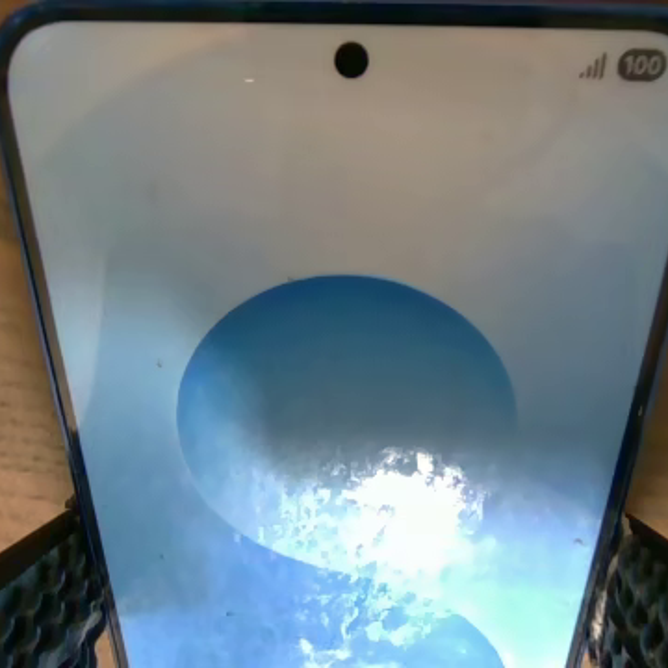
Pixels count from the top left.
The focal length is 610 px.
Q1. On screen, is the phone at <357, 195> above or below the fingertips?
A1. The phone at <357, 195> appears above the fingertips in the image.

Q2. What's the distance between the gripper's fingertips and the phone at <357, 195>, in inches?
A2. The phone at <357, 195> sits 2.3in from the gripper's fingertips.

